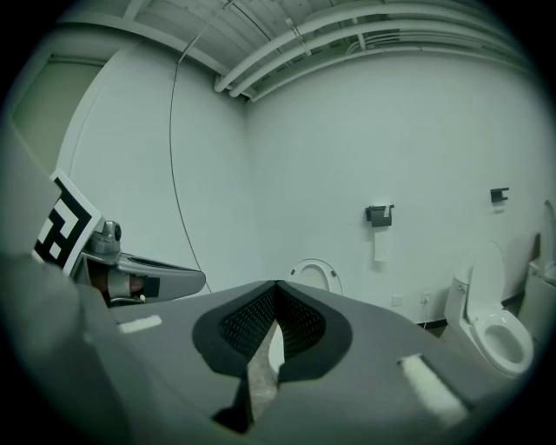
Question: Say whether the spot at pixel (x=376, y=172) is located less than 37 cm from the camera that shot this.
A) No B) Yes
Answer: A

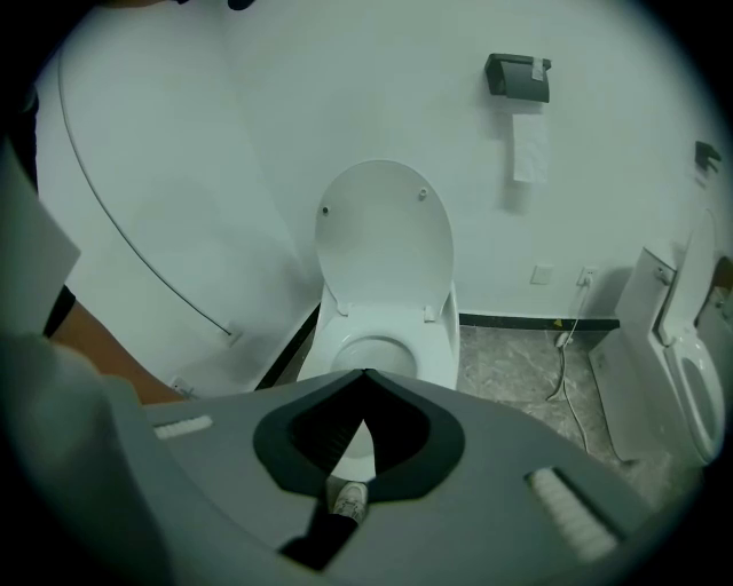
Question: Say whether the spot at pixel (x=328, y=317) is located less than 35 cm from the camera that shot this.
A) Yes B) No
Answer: B

